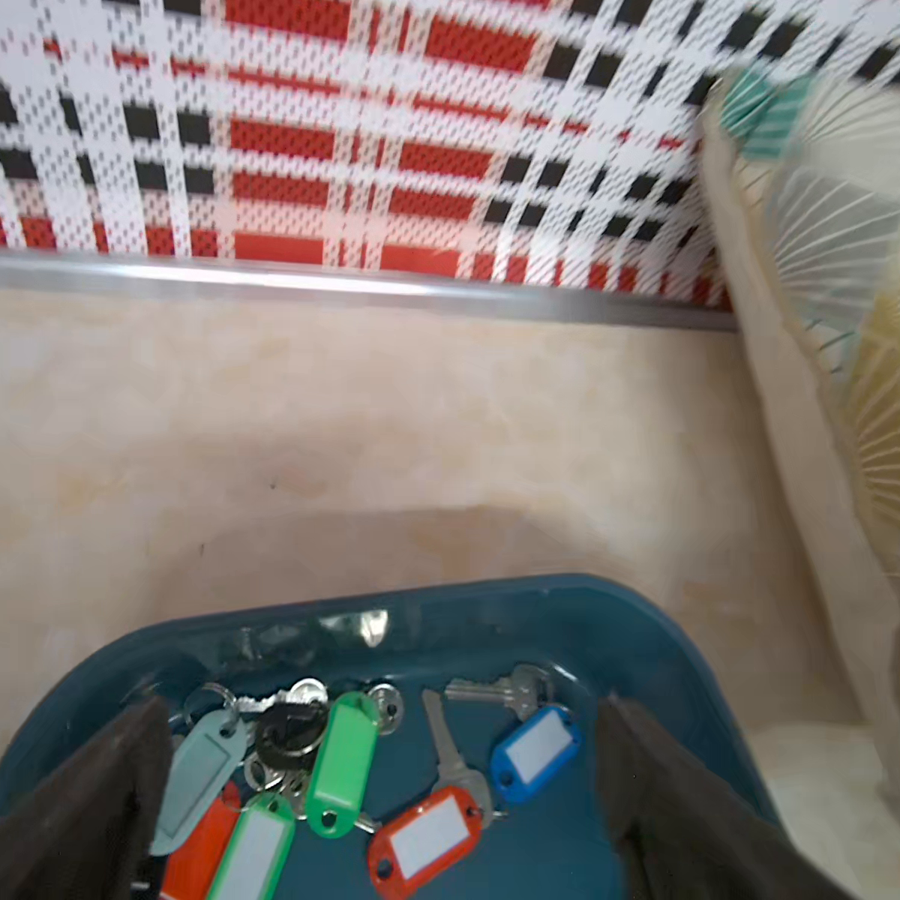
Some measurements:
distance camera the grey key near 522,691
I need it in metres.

From the lens, the grey key near 522,691 is about 0.239 metres away.

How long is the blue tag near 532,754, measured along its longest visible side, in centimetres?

The span of the blue tag near 532,754 along its longest direction is 4.5 centimetres.

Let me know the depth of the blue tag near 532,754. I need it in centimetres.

The distance between the lens and the blue tag near 532,754 is 22.3 centimetres.

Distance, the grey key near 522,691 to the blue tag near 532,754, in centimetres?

The blue tag near 532,754 lies at a distance from the grey key near 522,691 of about 2.5 centimetres.

